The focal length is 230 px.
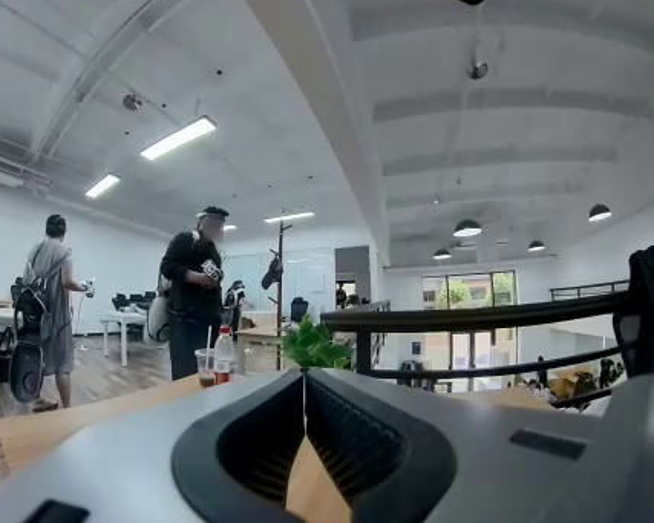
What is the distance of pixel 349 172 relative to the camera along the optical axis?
1887 millimetres

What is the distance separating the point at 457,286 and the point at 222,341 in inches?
292.15

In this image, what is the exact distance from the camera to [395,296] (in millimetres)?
7041

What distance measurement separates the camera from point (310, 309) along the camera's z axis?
5704 mm

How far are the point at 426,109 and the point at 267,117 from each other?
224.4cm

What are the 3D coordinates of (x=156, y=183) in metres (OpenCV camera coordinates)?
(-3.660, -1.717, 4.106)

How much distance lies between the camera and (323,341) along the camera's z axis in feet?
2.01

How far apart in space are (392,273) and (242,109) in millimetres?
6034

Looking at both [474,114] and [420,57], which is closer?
[420,57]

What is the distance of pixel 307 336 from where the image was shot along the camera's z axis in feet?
2.05

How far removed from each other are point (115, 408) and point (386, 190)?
5.53 meters

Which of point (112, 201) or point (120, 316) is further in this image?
point (112, 201)

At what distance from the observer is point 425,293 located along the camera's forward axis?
22.436 ft

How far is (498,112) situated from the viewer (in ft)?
8.89

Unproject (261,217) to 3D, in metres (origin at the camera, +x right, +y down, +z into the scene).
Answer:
(-1.811, -1.238, 6.149)

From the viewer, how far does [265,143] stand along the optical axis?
341.4cm

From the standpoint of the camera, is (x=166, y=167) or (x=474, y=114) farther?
(x=166, y=167)
